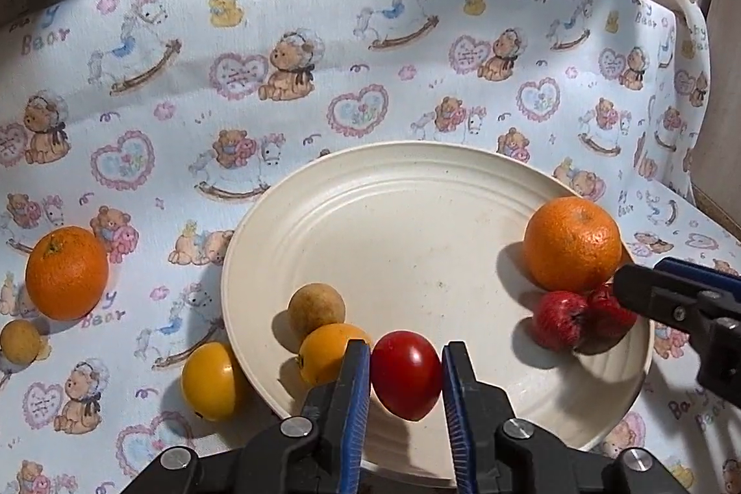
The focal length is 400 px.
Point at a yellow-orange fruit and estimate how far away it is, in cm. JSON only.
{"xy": [326, 348], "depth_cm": 13.2}
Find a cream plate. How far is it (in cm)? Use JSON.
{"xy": [404, 180], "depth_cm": 23.1}
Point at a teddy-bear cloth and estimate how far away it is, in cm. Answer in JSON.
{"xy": [274, 30], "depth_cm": 16.2}
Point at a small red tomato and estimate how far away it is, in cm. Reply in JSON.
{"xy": [407, 384], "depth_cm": 10.4}
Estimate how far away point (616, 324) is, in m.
0.156
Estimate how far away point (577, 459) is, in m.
0.065
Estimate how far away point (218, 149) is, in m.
0.190
